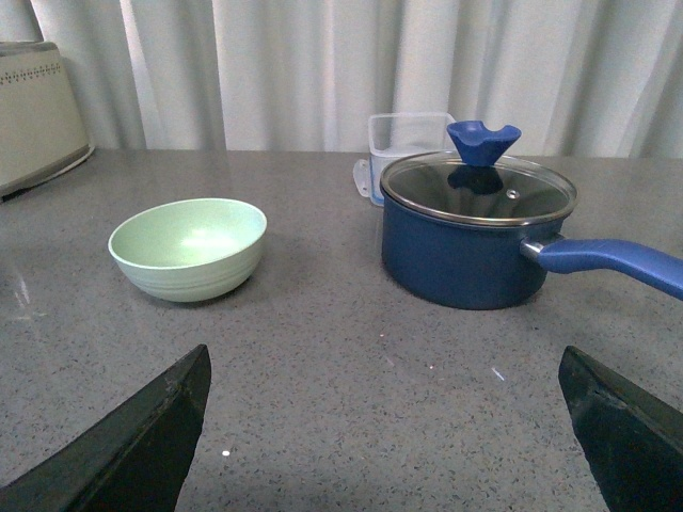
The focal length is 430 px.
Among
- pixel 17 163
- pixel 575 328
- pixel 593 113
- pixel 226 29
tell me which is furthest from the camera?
pixel 593 113

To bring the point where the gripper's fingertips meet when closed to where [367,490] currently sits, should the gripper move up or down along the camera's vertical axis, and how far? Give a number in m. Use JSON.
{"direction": "down", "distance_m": 0.100}

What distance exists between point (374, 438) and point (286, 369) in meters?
0.082

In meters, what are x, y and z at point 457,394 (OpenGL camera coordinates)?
(0.077, -0.088, -0.282)

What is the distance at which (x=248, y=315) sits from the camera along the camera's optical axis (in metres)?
0.357

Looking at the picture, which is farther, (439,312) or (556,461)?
(439,312)

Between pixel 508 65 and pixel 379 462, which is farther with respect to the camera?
pixel 508 65

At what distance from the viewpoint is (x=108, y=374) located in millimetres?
299

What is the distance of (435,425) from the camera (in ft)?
0.856

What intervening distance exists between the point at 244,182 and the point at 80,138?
12.38 inches

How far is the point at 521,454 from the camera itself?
0.796ft

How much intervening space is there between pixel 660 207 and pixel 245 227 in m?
0.537

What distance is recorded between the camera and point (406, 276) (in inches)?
14.94

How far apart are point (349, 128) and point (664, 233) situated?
483 mm

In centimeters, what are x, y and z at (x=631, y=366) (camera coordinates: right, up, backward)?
(20.9, -7.6, -30.5)

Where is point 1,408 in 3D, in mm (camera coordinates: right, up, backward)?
(-222, -96, -275)

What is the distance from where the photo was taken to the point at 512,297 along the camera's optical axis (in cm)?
35.7

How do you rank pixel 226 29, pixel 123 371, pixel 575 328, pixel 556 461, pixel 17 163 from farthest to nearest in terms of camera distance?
pixel 226 29
pixel 17 163
pixel 575 328
pixel 123 371
pixel 556 461

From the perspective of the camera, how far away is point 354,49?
67.0cm

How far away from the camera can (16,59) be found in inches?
22.40

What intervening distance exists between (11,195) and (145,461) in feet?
2.282

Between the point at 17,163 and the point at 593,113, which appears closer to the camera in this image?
the point at 17,163

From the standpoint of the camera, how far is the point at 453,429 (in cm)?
25.8

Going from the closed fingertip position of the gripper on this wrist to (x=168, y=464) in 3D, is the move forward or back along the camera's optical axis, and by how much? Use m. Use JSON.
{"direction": "back", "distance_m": 0.020}

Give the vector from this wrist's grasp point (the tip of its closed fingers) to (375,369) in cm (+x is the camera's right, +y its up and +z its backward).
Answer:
(1.6, -5.4, -20.1)

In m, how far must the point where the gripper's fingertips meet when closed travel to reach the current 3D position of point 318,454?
0.170

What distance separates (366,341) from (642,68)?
67.8cm
